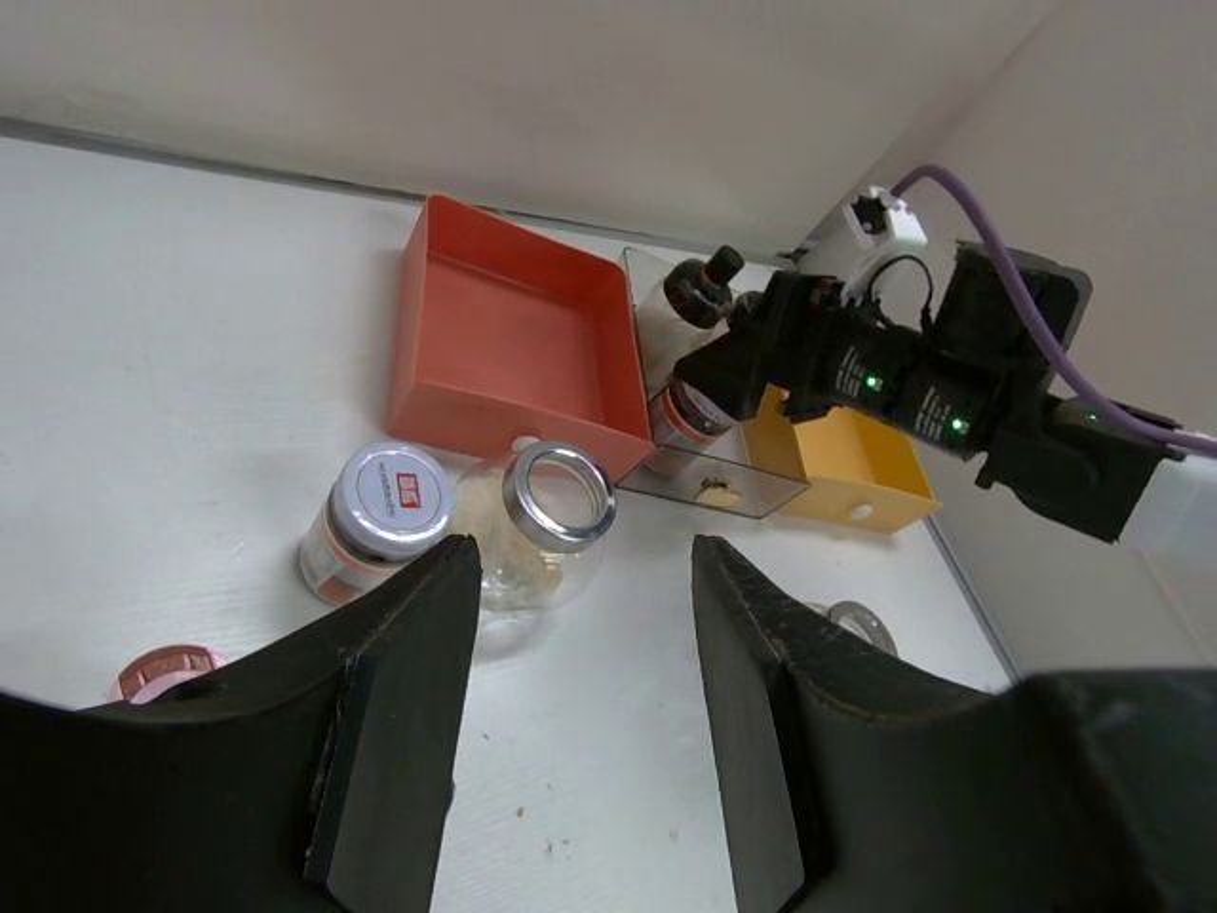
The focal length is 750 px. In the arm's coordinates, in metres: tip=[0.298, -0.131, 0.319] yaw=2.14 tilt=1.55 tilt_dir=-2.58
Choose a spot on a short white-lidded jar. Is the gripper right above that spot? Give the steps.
Short white-lidded jar: at (386, 512)
Spot straight below the gripper: (281, 833)
Error right in the image ≈ 0.000 m
Error up in the image ≈ 0.132 m
Image right, in the arm's axes = (cos(yaw), sin(yaw)) = (cos(2.14), sin(2.14)) = (-0.539, 0.842)
Image up, in the arm's axes = (-sin(yaw), cos(yaw)) = (-0.842, -0.539)
Move = error right * image right + error up * image up = 0.000 * (-0.539, 0.842) + 0.132 * (-0.842, -0.539) = (-0.111, -0.071) m
Goal = tip + move = (0.298, -0.131) + (-0.111, -0.071) = (0.187, -0.202) m
Distance to move = sqrt((-0.111)^2 + (-0.071)^2) = 0.132 m
Lined up (within 0.02 m)? 0.132 >= 0.02, so no
